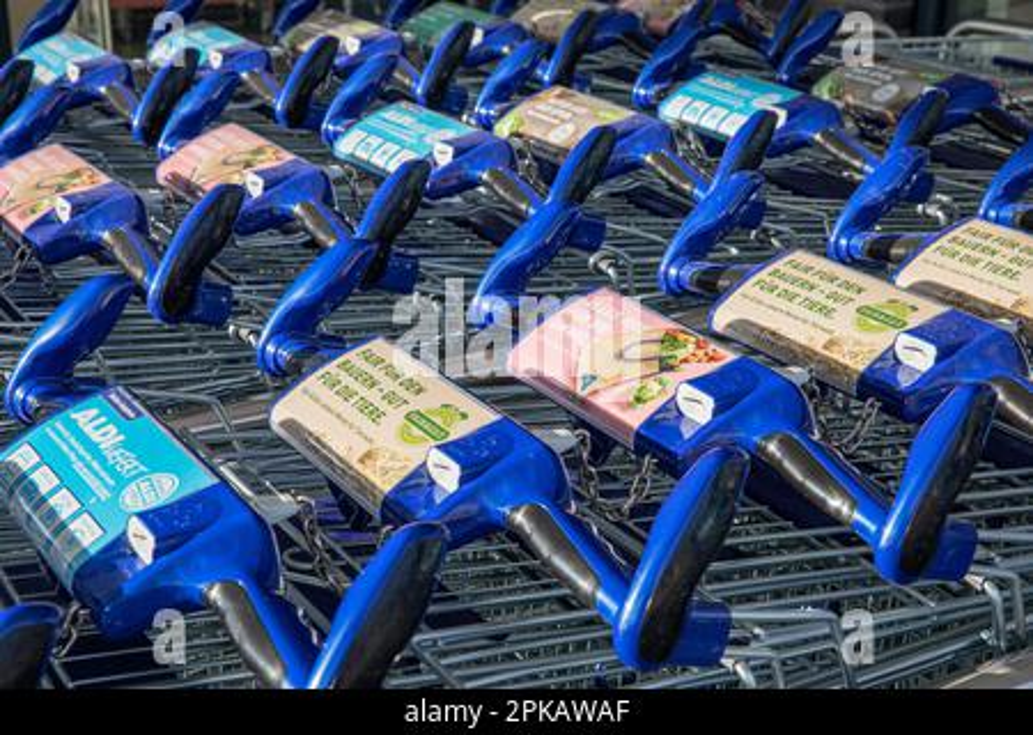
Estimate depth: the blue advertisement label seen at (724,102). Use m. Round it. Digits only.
3.0
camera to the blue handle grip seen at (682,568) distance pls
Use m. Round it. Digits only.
1.6
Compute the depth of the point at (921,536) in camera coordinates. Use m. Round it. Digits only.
1.7
